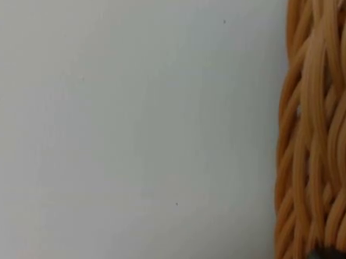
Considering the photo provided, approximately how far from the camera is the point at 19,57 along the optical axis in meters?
0.152

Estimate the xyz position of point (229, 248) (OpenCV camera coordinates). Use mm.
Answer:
(25, 54, 214)

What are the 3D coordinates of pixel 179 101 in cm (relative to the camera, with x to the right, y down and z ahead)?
(0.2, -1.1, 18.2)

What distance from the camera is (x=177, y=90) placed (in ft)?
0.590

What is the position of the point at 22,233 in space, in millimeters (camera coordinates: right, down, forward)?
(-52, 36, 167)

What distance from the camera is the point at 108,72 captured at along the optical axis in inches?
6.52

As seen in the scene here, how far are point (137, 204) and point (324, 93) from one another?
9.2cm

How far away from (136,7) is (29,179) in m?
0.069

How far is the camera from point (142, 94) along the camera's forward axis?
174mm

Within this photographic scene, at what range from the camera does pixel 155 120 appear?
0.179m

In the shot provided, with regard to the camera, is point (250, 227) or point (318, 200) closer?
point (318, 200)

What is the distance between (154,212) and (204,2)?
0.083 metres

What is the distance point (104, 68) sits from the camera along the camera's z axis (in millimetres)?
165

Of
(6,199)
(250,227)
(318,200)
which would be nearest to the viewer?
(318,200)

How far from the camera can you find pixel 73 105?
0.163 metres

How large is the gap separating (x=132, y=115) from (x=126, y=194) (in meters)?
0.031

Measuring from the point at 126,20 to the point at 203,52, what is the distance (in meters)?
0.033

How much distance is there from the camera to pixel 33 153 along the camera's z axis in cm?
16.1

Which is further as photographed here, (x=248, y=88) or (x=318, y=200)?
(x=248, y=88)

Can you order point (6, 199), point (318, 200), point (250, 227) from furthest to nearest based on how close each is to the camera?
point (250, 227) → point (6, 199) → point (318, 200)

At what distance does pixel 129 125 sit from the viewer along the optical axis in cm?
17.4

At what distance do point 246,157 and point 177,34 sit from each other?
0.063 meters

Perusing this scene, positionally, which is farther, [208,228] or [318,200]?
[208,228]
